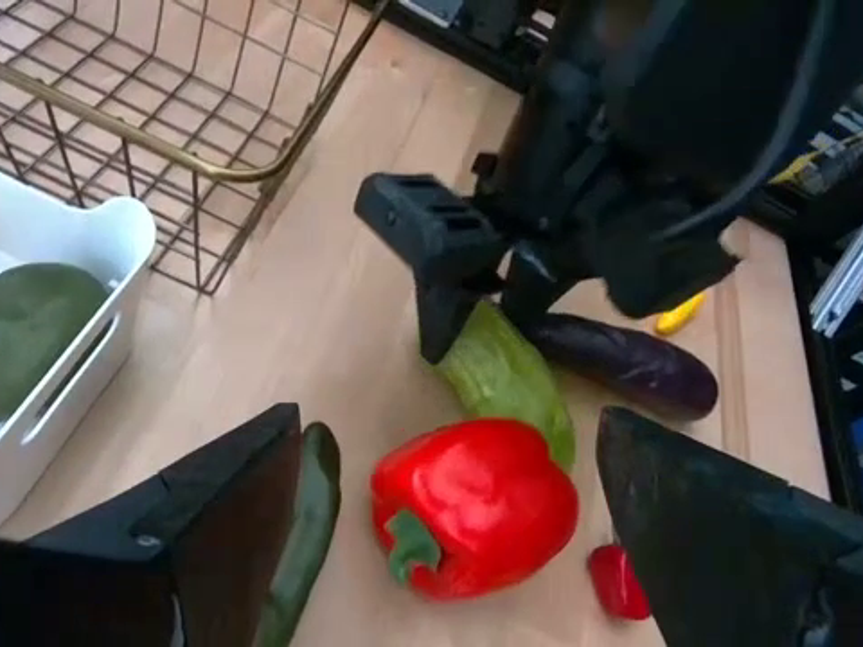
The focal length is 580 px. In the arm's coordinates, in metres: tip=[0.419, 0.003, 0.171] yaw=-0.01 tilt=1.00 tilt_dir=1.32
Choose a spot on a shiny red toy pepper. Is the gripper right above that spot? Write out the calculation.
Shiny red toy pepper: at (479, 504)
Going straight down, the gripper lands at: (257, 596)
Gap right in the picture ≈ 0.073 m
Gap up in the picture ≈ 0.028 m
Picture right, in the arm's axes = (cos(yaw), sin(yaw)) = (cos(-0.01), sin(-0.01)) = (1.000, -0.010)
Picture up, in the arm's axes = (-sin(yaw), cos(yaw)) = (0.010, 1.000)
Move = gap right * picture right + gap up * picture up = 0.073 * (1.000, -0.010) + 0.028 * (0.010, 1.000) = (0.073, 0.027) m
Goal = tip + move = (0.419, 0.003) + (0.073, 0.027) = (0.492, 0.030) m
Length of the move = sqrt(0.073^2 + 0.027^2) = 0.078 m
Lined up (within 0.02 m)? 0.078 >= 0.02, so no
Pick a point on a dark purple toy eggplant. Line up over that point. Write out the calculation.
Dark purple toy eggplant: at (628, 360)
Going straight down, the gripper lands at: (257, 596)
Gap right in the picture ≈ 0.199 m
Gap up in the picture ≈ 0.136 m
Picture right, in the arm's axes = (cos(yaw), sin(yaw)) = (cos(-0.01), sin(-0.01)) = (1.000, -0.010)
Picture up, in the arm's axes = (-sin(yaw), cos(yaw)) = (0.010, 1.000)
Move = gap right * picture right + gap up * picture up = 0.199 * (1.000, -0.010) + 0.136 * (0.010, 1.000) = (0.200, 0.134) m
Goal = tip + move = (0.419, 0.003) + (0.200, 0.134) = (0.619, 0.137) m
Length of the move = sqrt(0.200^2 + 0.134^2) = 0.241 m
Lined up to begin with (within 0.02 m)? 0.241 >= 0.02, so no
